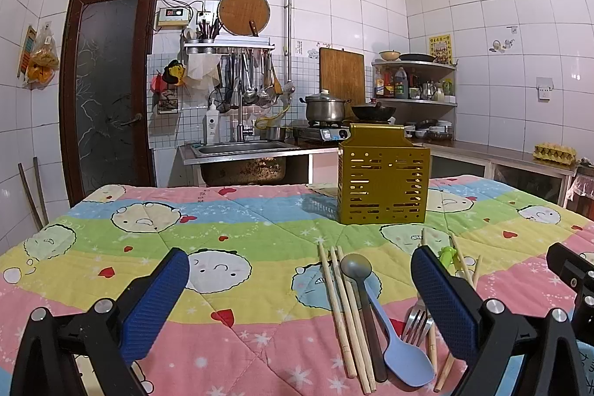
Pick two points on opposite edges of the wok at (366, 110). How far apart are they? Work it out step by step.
Real span ≈ 30.4 cm
Edge pixels: (351, 110), (395, 111)
Span in pixels = √((395 - 351)² + (111 - 110)²) = 44 px
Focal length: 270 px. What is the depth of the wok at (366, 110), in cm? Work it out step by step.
Depth = focal length · real span / span in pixels = 270 · 30.4 / 44 = 186.5 cm
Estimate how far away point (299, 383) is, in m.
0.149
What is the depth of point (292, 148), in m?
1.358
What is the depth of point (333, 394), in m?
0.138
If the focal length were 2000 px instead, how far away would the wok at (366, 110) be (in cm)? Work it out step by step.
Depth = focal length · real span / span in pixels = 2000 · 30.4 / 44 = 1381.8 cm
